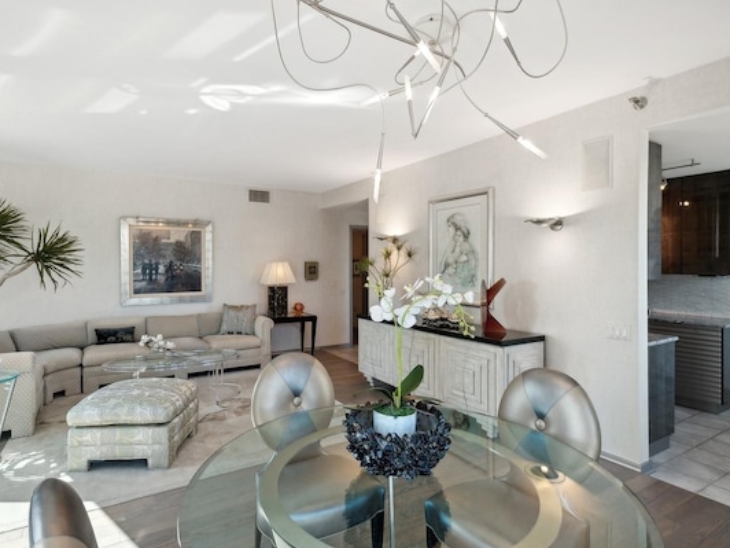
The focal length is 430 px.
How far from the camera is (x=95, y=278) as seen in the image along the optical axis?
18.8ft

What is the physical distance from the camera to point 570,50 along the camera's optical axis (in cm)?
262

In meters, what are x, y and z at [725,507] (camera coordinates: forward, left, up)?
(2.77, -2.22, -1.44)

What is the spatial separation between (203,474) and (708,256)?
211 inches

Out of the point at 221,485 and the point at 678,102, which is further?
the point at 678,102

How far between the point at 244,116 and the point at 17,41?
62.9 inches

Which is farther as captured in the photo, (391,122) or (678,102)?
(391,122)

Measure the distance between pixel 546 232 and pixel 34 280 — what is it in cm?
603

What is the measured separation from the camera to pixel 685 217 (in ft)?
16.5

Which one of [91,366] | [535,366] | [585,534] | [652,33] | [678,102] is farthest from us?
[91,366]

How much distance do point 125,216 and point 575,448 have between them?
604cm

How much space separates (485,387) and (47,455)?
11.9 ft

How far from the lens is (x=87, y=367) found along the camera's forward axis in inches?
192

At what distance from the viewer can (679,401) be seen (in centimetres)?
473

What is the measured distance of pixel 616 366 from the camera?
337 centimetres

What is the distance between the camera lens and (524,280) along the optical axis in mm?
4097

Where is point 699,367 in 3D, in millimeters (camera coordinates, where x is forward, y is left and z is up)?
(4547, -3397, -950)

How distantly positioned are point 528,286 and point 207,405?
351 centimetres

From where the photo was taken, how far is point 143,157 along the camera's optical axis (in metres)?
5.05

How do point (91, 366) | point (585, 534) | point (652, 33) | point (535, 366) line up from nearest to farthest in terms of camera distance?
point (585, 534), point (652, 33), point (535, 366), point (91, 366)

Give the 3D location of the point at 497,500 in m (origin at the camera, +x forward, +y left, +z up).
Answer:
(1.75, -0.52, -0.90)

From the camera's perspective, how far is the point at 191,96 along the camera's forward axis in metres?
3.24

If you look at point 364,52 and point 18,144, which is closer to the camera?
point 364,52
